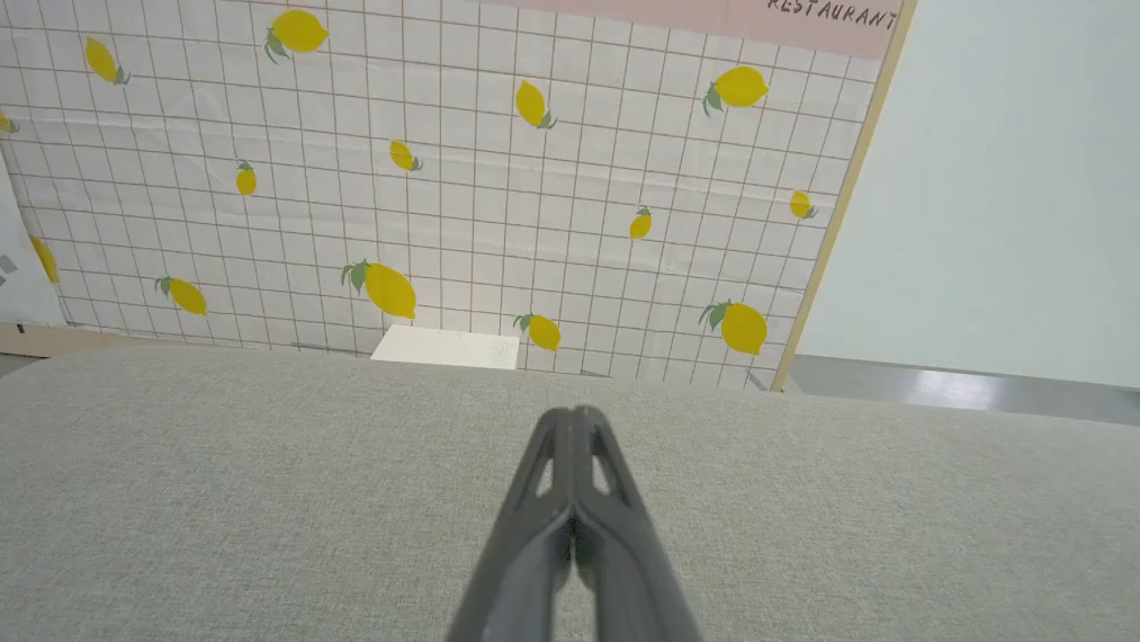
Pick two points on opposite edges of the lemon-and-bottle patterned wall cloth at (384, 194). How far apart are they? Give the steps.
Real span ≈ 127.9 cm
Endpoints: (16, 194), (837, 194)
Apparent span = 837 − 16 = 821 px
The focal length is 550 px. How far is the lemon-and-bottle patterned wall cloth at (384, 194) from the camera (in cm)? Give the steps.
Distance from the camera = focal length × real span / apparent span = 550 × 127.9 / 821 = 85.7 cm
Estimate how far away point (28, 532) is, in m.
0.255
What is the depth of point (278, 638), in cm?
21.9
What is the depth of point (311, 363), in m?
0.426
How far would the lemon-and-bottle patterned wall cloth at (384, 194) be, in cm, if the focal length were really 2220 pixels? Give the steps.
Distance from the camera = focal length × real span / apparent span = 2220 × 127.9 / 821 = 345.8 cm
